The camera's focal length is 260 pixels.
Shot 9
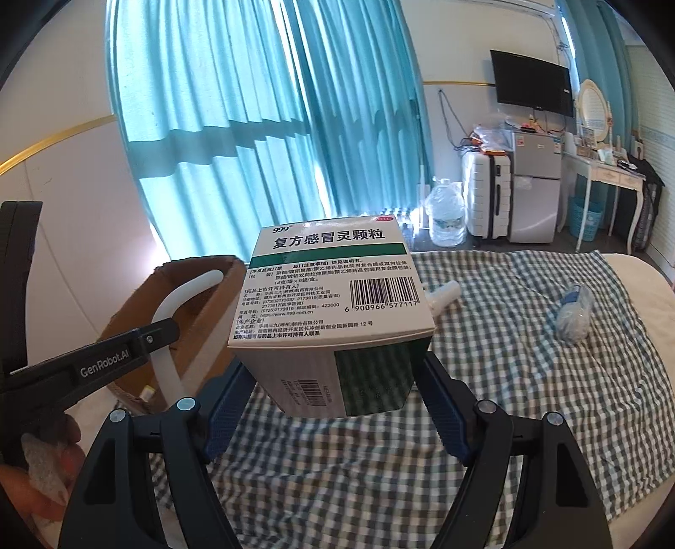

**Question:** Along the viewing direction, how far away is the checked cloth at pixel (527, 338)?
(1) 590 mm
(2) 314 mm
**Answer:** 2

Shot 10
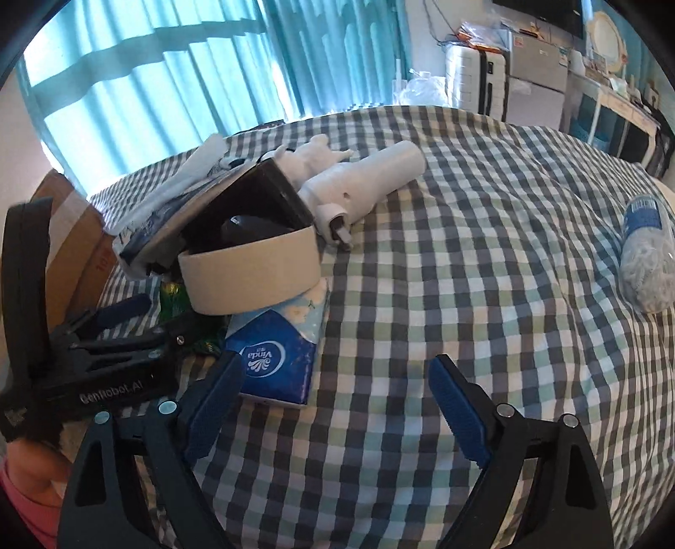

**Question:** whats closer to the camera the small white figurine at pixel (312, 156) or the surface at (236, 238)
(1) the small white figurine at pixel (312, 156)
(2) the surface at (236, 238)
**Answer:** 2

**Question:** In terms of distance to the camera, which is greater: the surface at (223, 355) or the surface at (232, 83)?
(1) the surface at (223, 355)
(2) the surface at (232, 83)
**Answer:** 2

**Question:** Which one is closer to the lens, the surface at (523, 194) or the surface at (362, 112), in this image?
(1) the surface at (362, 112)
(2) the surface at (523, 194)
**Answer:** 2

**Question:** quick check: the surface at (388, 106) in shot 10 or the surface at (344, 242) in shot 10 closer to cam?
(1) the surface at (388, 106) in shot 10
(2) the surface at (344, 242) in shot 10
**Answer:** 2

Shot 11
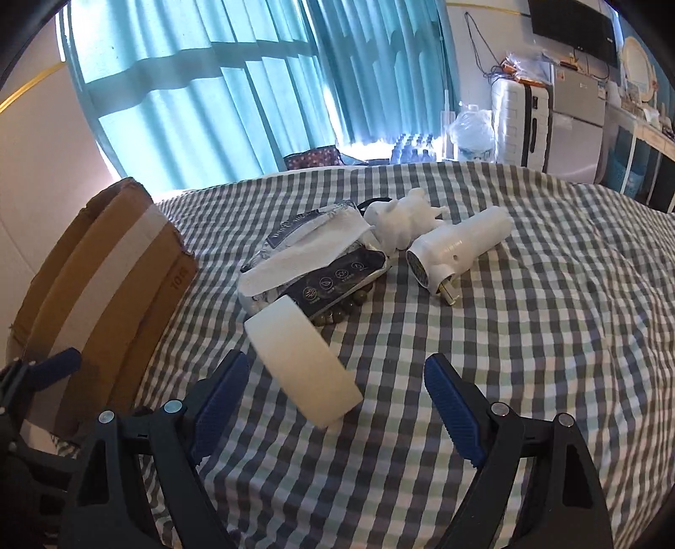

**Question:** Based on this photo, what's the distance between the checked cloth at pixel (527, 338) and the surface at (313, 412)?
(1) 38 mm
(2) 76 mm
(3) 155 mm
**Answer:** 3

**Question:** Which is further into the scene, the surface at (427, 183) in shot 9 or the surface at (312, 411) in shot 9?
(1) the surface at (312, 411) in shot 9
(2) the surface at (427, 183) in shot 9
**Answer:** 2

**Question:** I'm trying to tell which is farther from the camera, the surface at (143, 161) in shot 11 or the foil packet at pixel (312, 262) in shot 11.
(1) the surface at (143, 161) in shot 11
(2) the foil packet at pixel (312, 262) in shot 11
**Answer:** 1

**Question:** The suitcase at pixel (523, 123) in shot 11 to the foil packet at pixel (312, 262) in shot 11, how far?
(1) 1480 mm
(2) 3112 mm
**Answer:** 1

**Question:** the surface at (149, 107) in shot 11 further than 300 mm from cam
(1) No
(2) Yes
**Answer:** 2

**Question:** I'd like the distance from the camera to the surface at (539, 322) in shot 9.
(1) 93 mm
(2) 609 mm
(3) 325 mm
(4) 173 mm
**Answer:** 3

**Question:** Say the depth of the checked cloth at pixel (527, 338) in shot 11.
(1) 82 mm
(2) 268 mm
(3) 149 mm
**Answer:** 3

